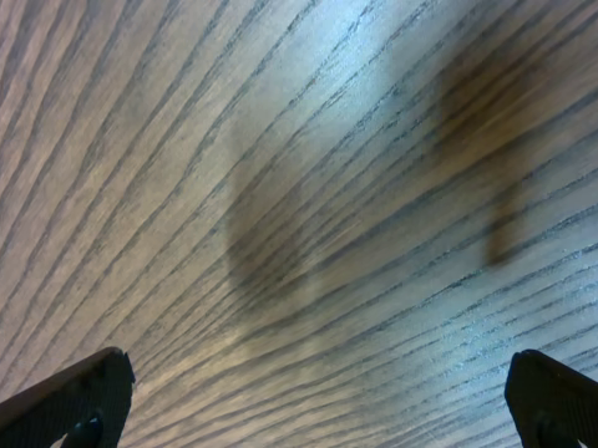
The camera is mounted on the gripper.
How far is the spot at pixel column 320, row 105 from where the picture was taken? Roughly is fine. ~0.11m
the camera and the spot at pixel column 390, row 67 more than 0.2m apart? Write 1 for yes and 0 for no. 0
Compare the depth of the spot at pixel column 521, row 381 and the spot at pixel column 211, row 278. Which is farther? the spot at pixel column 211, row 278
I need the actual distance from the spot at pixel column 588, row 427 to the spot at pixel column 100, row 403, not the on-screen one. Roughly is fine. ~0.09m
How much further from the camera does the spot at pixel column 187, row 98 appear to be than the spot at pixel column 588, row 427? Roughly is fine. ~0.06m
How far off is the spot at pixel column 100, row 403 from whoever took this picture? Roughly is fine. ~0.08m
